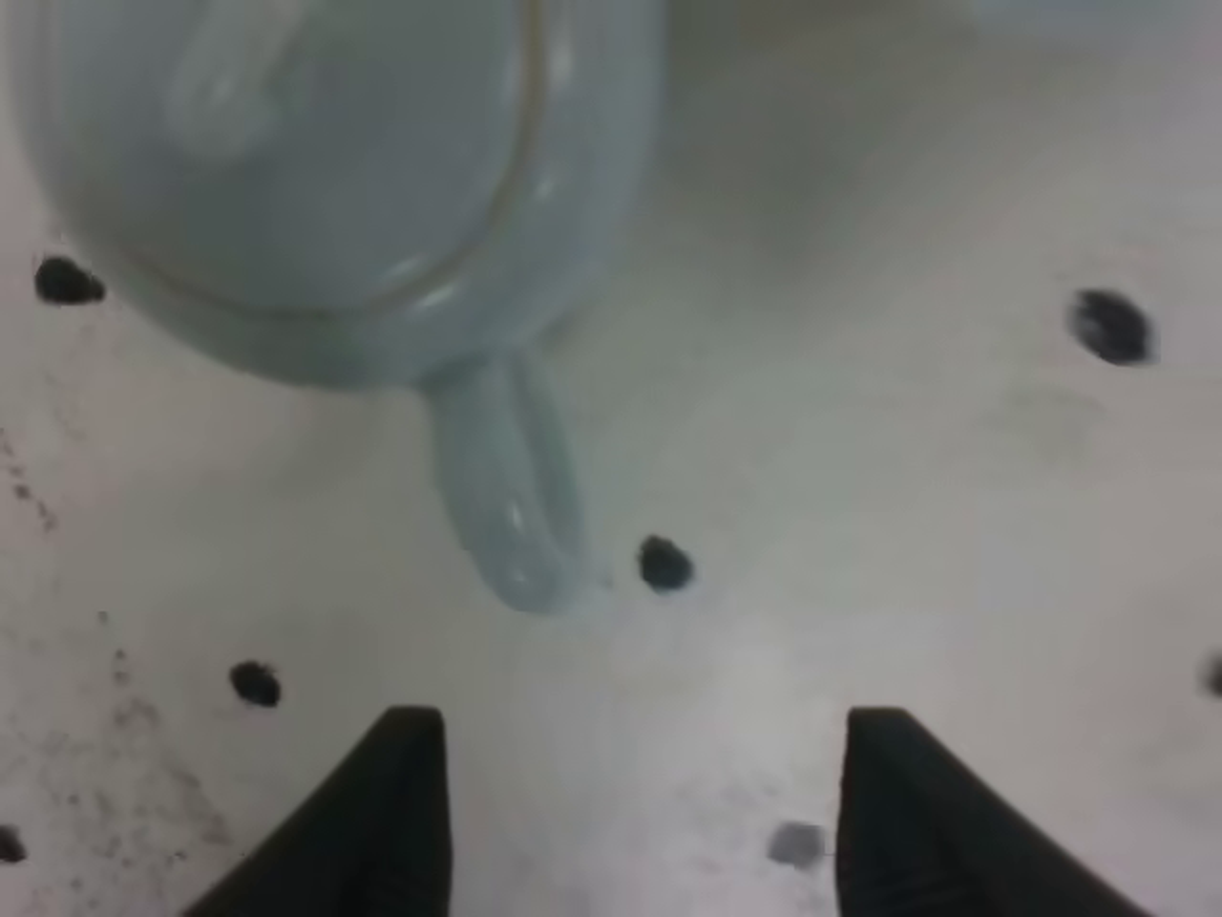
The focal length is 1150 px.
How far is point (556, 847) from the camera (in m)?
0.219
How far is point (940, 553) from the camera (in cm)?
19.9
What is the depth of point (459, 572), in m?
0.204
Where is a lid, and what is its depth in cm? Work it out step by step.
Location: (291, 157)
Edge pixels: (58, 157), (524, 157)
Apparent span = 524 − 58 = 466 px
True span ≈ 4.4 cm
Distance = focal length × true span / apparent span = 1150 × 4.4 / 466 = 10.9 cm
